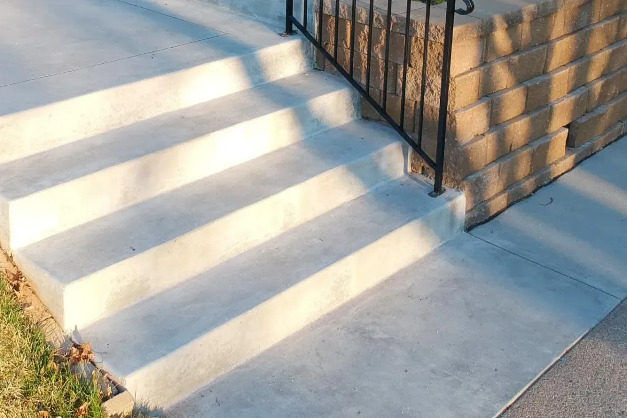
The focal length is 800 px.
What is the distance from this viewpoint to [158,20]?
14.8 ft

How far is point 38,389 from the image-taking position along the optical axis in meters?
2.58

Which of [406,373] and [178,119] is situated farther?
[178,119]

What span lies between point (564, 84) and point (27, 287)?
311 cm

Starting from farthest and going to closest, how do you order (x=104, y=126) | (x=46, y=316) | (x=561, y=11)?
(x=561, y=11) > (x=104, y=126) > (x=46, y=316)

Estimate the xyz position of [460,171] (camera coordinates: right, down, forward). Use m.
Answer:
(0.72, -0.18, 3.90)

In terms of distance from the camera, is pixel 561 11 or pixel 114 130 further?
pixel 561 11

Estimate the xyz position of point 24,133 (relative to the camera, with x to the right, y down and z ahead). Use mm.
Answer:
(-1180, -307, 3246)

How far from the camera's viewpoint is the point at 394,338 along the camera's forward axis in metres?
3.21

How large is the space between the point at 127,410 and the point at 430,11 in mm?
2373

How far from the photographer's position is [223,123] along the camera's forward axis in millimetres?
3633

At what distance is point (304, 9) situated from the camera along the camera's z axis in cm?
414

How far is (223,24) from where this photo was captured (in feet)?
14.8

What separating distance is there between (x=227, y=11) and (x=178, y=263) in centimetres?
213

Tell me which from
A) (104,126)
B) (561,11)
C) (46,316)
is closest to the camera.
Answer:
(46,316)

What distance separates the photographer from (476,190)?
4.02 metres

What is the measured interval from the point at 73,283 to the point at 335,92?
1.81 meters

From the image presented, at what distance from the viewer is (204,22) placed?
4.53 meters

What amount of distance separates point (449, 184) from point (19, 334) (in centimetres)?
217

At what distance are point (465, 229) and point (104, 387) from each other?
210 cm

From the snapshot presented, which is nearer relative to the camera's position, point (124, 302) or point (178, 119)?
point (124, 302)

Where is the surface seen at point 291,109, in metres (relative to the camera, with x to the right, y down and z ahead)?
(-0.10, -0.48, 3.84)

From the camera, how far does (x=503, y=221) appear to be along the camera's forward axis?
4141mm
